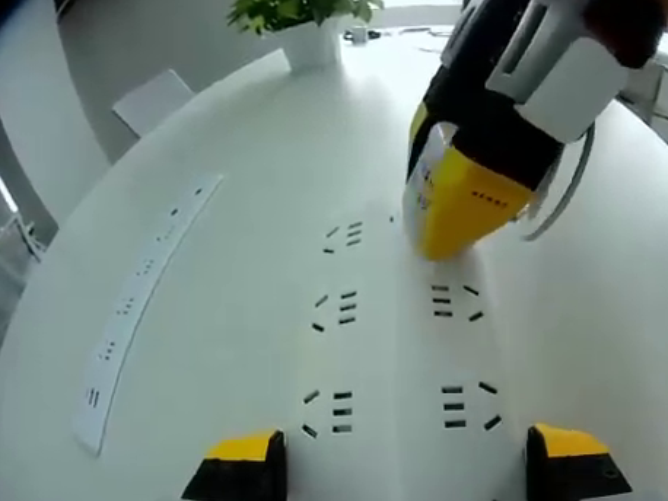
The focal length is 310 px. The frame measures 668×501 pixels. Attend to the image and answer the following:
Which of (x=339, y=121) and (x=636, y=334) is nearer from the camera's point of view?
(x=636, y=334)

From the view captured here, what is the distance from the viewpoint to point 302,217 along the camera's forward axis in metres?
0.231

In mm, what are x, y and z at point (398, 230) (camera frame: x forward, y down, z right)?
(154, -10, 33)

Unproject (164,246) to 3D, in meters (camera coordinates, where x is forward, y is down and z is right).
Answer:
(0.265, -0.009, -0.164)

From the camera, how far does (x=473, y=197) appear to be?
8.8 cm

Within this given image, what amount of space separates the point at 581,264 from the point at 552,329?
0.182 feet

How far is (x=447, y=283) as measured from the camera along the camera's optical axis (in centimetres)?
12.4

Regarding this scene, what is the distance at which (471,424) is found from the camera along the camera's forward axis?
0.258 feet

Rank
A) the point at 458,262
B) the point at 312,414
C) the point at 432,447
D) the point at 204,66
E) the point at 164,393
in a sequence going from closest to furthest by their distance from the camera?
the point at 432,447 → the point at 312,414 → the point at 458,262 → the point at 164,393 → the point at 204,66

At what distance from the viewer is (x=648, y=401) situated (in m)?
0.076

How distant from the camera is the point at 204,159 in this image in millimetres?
387

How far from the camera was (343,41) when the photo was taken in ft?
3.274

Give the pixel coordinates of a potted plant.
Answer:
[305, 0]

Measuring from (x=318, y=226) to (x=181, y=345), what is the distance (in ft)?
0.409

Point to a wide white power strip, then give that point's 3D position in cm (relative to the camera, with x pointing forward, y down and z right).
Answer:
(393, 408), at (8.9, 5.1, 1.8)

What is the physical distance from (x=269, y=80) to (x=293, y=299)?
692mm

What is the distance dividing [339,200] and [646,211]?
26.1cm

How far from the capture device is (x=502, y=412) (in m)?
0.080

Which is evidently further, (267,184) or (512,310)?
(267,184)
